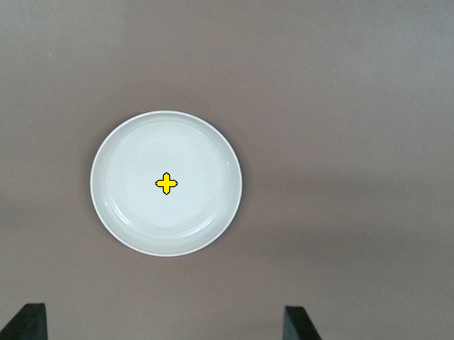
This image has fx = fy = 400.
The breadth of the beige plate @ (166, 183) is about 200mm.
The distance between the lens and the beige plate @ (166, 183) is 547mm.
